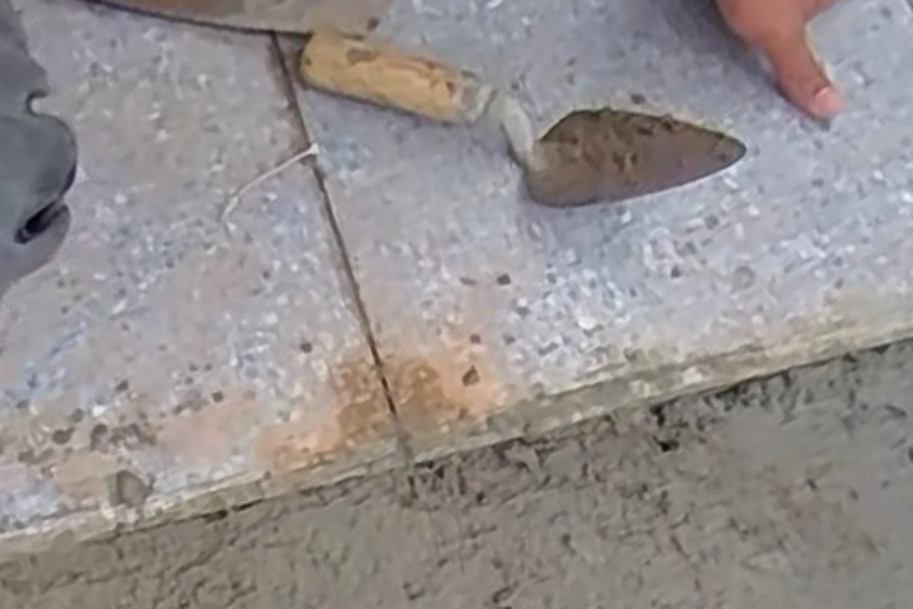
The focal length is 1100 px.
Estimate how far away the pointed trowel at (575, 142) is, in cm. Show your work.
Edges: (298, 60), (728, 167)
Real span ≈ 25.6 cm
Span in the image = √((728 − 298)² + (167 − 60)²) = 443 px
Distance from the camera = focal length × real span / span in the image = 1100 × 25.6 / 443 = 63.6 cm
